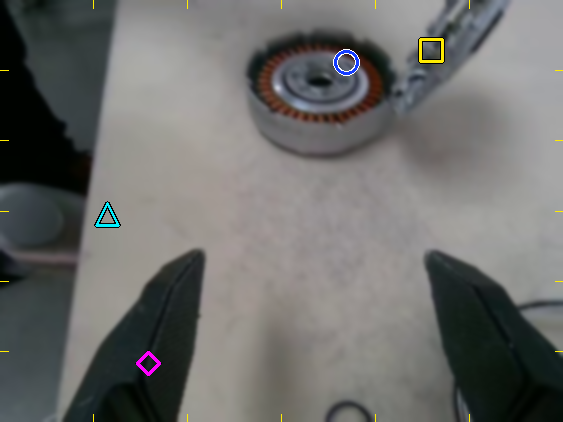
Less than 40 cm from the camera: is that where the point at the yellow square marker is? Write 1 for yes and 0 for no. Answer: 1
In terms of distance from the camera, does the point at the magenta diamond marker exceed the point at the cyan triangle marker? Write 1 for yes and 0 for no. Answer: 0
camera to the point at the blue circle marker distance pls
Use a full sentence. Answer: By my estimate, the point at the blue circle marker is 21.7 cm from the camera.
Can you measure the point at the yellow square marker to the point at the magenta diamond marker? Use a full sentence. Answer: The distance from the point at the yellow square marker to the point at the magenta diamond marker is 17.7 cm.
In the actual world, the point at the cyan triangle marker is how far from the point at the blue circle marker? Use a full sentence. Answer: The Euclidean distance from the point at the cyan triangle marker to the point at the blue circle marker measures 16.8 cm.
